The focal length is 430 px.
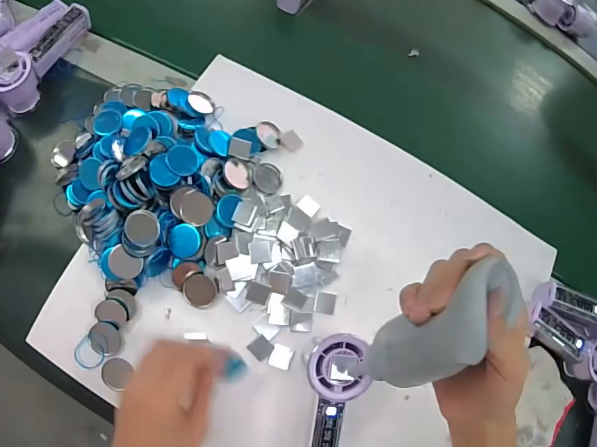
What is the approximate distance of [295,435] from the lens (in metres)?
0.370

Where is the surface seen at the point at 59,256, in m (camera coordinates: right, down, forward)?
(-0.235, 0.036, 0.373)

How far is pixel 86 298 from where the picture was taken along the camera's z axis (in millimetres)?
362

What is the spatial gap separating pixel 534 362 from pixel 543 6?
0.578 metres

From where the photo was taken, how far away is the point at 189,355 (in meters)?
0.304

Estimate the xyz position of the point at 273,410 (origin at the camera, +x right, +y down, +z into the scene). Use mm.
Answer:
(-21, 176, 373)

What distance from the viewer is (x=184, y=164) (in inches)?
15.14

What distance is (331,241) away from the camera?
0.419 m

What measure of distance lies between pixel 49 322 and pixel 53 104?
0.803 feet

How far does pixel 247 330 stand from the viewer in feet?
1.277

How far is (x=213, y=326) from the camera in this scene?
38.3 centimetres

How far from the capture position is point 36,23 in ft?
1.297

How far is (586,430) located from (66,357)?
2.015ft

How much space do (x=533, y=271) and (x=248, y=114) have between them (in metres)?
0.376

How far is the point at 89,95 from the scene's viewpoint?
419 millimetres

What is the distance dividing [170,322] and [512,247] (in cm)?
38.0

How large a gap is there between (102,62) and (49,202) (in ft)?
0.570

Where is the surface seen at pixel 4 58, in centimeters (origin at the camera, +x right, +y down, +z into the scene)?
(-31.6, -17.5, 35.2)
